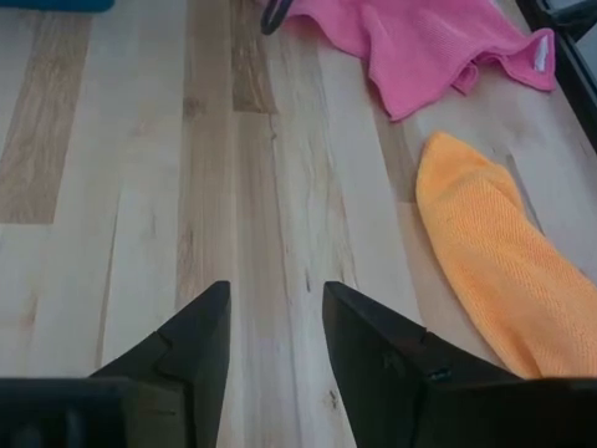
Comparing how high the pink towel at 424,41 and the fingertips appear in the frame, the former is higher.
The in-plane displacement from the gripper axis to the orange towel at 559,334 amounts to 19.3 cm to the right and 9.8 cm down.
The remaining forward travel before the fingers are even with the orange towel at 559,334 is 11.9 cm.
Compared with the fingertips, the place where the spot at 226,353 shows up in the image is lower.
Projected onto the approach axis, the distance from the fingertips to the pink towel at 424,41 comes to 35.3 cm.
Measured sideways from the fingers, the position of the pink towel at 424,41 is 17.8 cm to the right.
